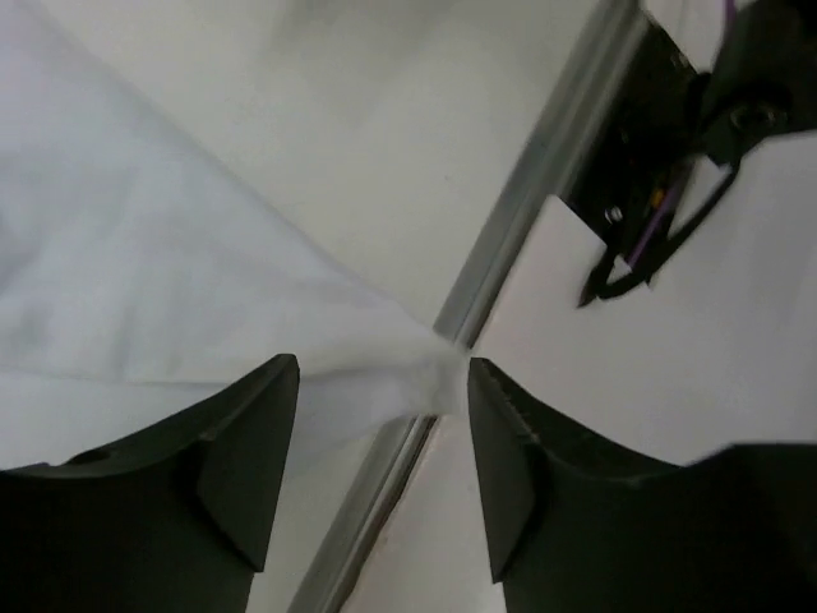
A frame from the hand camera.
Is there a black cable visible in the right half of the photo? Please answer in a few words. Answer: Yes, there is.
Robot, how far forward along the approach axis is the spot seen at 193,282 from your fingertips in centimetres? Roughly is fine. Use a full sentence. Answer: Along the tool axis, the spot seen at 193,282 sits beyond the tool tip by 9 centimeters.
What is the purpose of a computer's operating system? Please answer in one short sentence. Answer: An operating system manages a computer's hardware and allows other programs to run on it.
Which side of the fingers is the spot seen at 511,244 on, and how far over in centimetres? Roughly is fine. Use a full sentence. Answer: The lateral offset of the spot seen at 511,244 from the gripper fingertips is 8 centimeters right.
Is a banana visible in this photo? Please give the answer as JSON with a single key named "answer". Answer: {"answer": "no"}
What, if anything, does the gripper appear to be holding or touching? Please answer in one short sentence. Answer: The gripper appears to have the corner of a pale, white or light grey cloth between its jaws.
